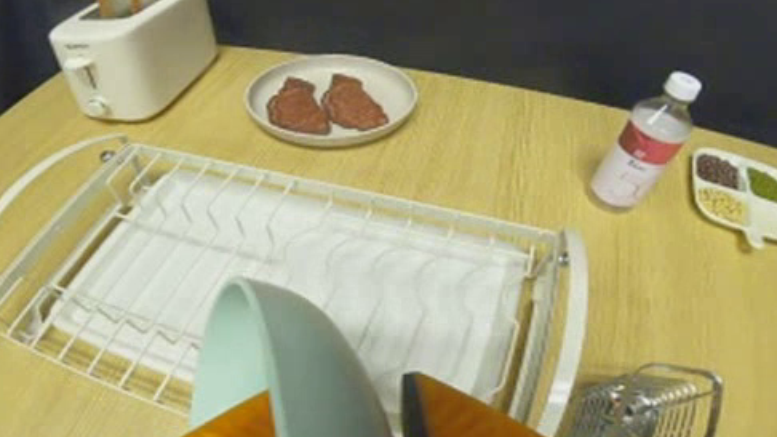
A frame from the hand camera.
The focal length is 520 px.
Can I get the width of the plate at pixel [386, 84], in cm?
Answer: ~20.3 cm
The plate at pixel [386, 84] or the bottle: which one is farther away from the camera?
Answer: the plate
